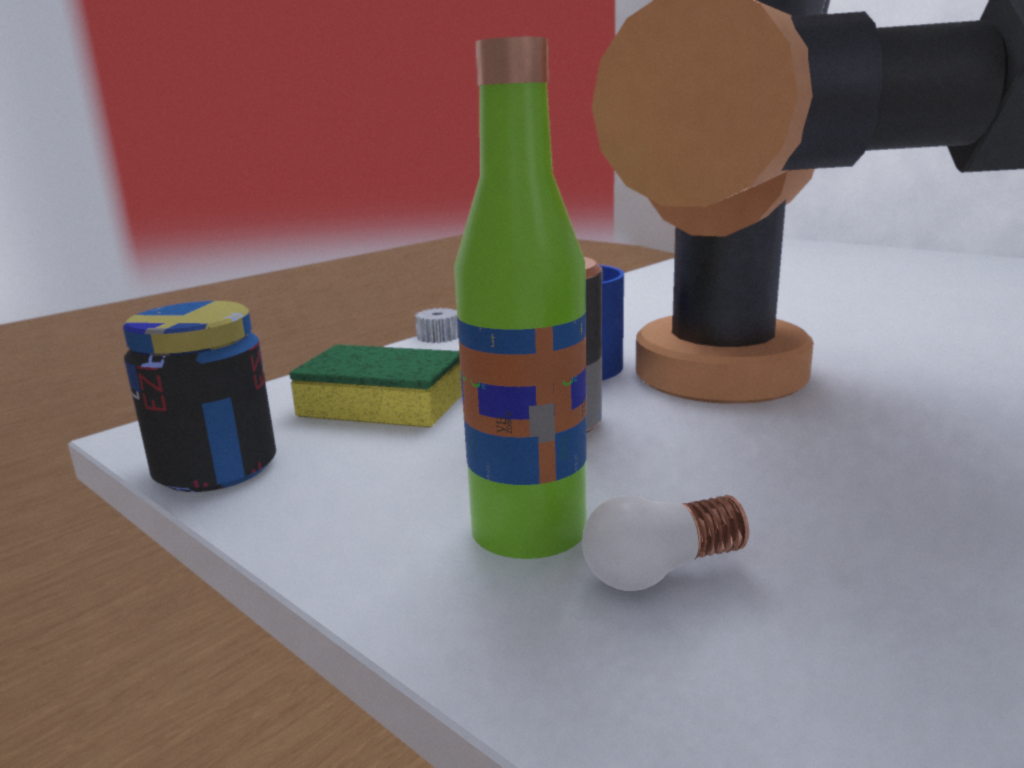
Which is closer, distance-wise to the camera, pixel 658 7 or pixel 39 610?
pixel 658 7

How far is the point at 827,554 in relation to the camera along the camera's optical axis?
0.358 meters

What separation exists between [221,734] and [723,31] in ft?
4.538

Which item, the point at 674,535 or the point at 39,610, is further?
the point at 39,610

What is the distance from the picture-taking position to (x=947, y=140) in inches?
15.56

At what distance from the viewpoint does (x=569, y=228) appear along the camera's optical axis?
1.085 ft

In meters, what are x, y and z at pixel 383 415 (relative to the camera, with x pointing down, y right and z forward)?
(0.022, -0.090, 0.525)

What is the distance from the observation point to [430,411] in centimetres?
51.5

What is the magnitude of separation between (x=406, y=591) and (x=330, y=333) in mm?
3510

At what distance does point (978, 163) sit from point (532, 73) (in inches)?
10.50

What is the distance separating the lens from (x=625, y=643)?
11.98 inches

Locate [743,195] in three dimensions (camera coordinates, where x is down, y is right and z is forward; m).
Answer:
(-0.123, 0.151, 0.493)

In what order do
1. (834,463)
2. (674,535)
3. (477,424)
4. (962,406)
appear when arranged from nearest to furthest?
(674,535), (477,424), (834,463), (962,406)

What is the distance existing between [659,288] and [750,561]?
1.862ft

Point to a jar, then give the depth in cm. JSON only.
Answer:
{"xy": [199, 394], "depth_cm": 41.9}

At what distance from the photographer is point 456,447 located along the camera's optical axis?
0.488 metres

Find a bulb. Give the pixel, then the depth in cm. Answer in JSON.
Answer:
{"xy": [658, 537], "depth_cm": 31.9}

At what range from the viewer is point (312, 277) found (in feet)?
16.582

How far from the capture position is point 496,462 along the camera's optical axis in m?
0.350
